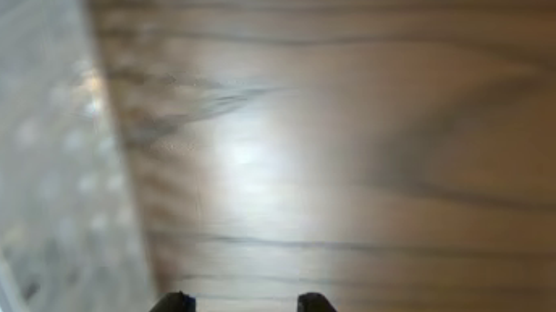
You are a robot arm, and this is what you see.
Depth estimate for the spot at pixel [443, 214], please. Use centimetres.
18.9
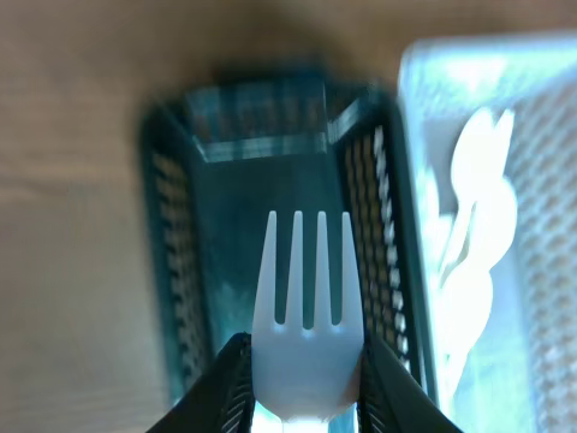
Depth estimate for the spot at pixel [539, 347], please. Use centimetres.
29.6
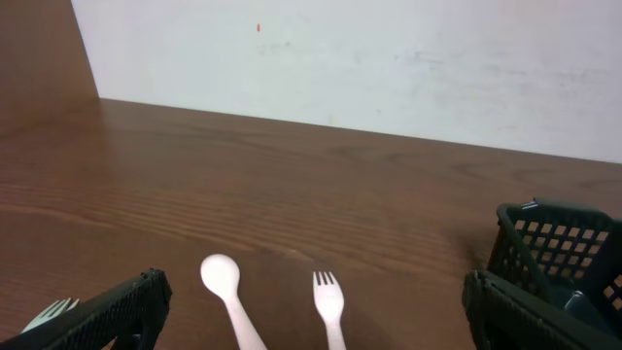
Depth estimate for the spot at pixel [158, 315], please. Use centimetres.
9.4
